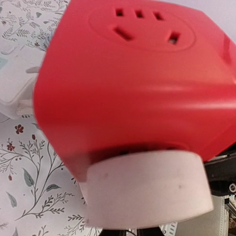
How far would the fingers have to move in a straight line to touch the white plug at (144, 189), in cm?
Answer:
6.7 cm
